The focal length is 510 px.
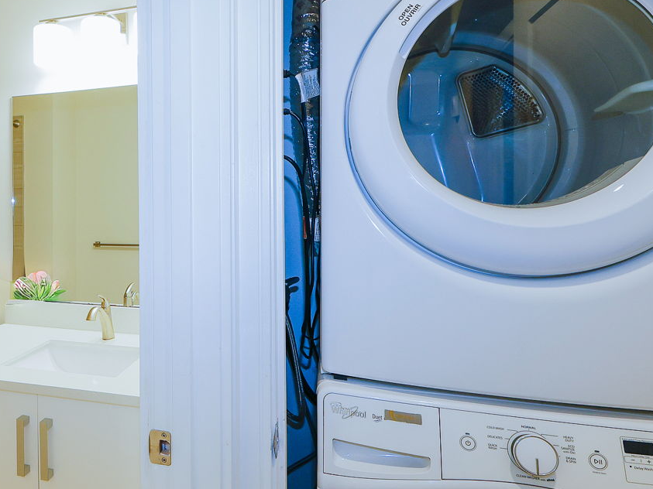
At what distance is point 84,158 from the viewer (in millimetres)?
1763

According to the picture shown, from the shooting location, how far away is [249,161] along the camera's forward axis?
743 mm

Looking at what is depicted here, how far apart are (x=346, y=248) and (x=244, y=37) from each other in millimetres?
411

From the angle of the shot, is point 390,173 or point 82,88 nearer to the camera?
point 390,173

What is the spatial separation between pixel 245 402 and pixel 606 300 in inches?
22.4

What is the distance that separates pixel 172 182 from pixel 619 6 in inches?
30.2

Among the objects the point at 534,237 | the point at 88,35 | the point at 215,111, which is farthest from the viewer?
the point at 88,35

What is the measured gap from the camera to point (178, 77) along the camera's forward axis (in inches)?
25.8

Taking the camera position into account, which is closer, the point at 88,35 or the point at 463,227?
the point at 463,227

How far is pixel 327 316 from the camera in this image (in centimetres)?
97

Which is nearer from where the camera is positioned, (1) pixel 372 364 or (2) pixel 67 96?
(1) pixel 372 364

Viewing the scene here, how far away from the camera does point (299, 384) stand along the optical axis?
4.02ft

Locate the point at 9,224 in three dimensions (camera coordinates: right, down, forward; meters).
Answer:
(-1.31, -0.08, 1.79)

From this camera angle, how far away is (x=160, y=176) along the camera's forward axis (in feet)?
2.19

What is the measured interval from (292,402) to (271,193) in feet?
2.12

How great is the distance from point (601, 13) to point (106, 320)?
1489 millimetres

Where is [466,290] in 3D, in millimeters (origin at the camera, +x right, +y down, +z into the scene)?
(194, 71, 938)

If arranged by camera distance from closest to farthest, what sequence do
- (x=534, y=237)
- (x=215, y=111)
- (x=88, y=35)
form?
(x=215, y=111), (x=534, y=237), (x=88, y=35)

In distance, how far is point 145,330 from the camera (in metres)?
0.70

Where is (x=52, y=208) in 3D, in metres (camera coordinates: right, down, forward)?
(-1.10, -0.14, 1.78)

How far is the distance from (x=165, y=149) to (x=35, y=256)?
1493 millimetres

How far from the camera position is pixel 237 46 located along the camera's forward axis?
69 cm

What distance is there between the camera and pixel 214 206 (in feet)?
2.23
